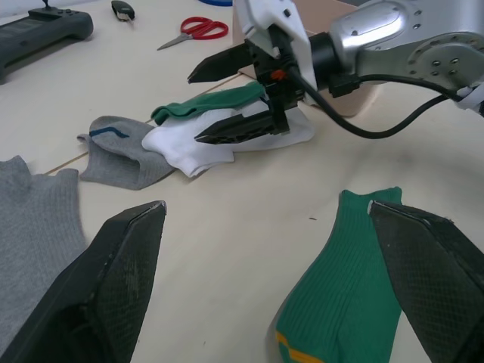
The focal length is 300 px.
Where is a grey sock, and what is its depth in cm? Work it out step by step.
Pixel: (119, 162)
Opposite edges: (87, 145), (165, 161)
Size in pixels = √((165 - 87)² + (161 - 145)²) = 80 px
Real size ≈ 8.2 cm
Distance from the camera = focal length × real size / size in pixels = 300 × 8.2 / 80 = 30.8 cm
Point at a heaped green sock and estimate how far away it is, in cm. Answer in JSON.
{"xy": [340, 315], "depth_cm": 20.5}
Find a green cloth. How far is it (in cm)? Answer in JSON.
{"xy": [237, 97], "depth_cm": 34.3}
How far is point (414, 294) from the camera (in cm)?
7.6
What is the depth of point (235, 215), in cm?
28.3
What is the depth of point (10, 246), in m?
0.235
